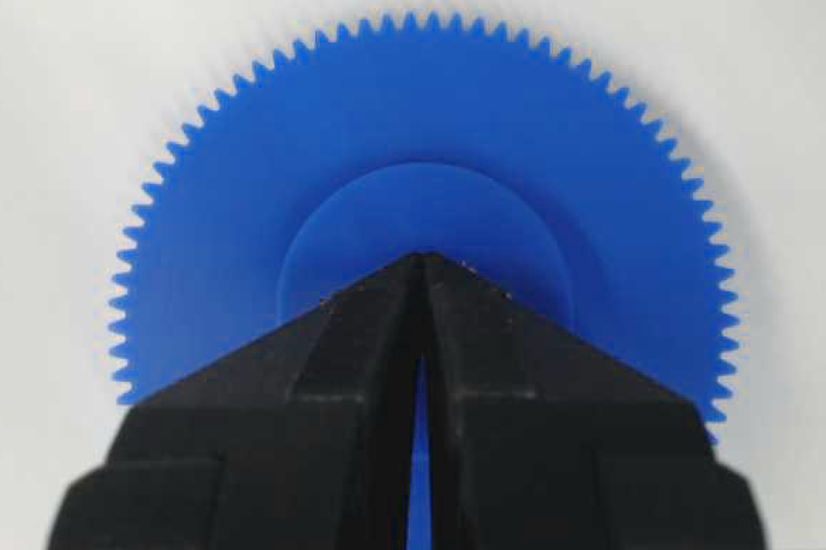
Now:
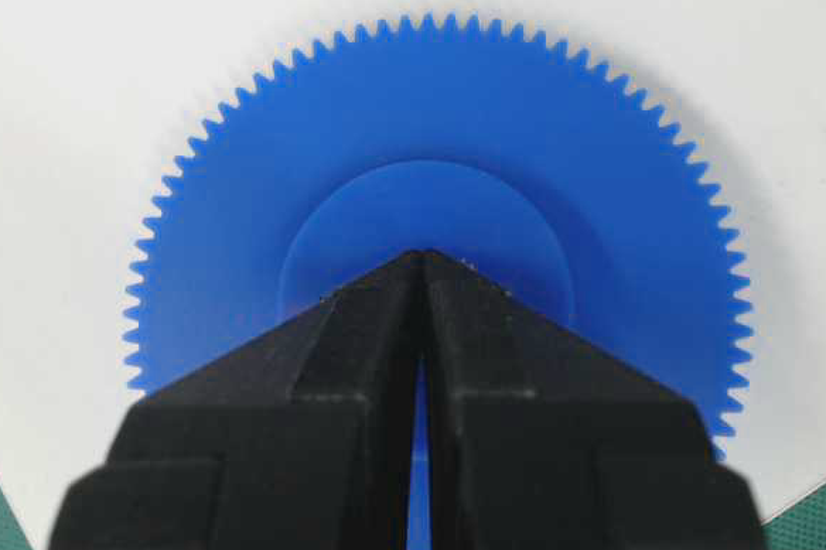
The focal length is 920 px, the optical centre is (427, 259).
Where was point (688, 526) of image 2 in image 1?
on the gripper
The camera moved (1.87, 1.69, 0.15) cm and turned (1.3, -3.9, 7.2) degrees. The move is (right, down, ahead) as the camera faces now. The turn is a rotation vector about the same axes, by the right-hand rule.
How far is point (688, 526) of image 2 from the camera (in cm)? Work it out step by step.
Same point in image 1: it moves with the camera, so can't triangulate
Depth ≈ 6.8 cm
